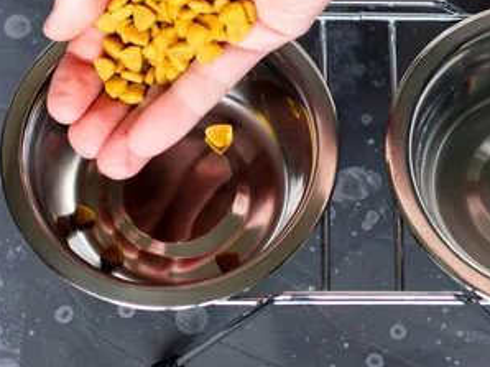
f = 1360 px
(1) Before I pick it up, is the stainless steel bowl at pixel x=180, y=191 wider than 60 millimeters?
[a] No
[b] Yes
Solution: [b]
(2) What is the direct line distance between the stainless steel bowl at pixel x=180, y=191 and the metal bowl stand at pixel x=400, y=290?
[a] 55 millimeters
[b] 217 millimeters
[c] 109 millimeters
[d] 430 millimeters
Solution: [c]
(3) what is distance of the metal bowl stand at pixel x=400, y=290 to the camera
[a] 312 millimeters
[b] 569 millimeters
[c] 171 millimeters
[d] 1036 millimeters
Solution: [b]
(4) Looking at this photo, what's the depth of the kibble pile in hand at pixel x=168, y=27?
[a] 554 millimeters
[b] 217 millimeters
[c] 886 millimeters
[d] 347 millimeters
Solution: [a]
